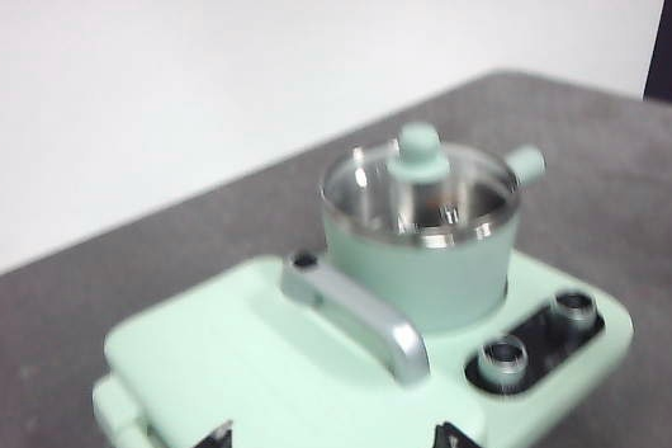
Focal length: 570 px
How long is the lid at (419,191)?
15.5 centimetres
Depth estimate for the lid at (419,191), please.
44.5 centimetres
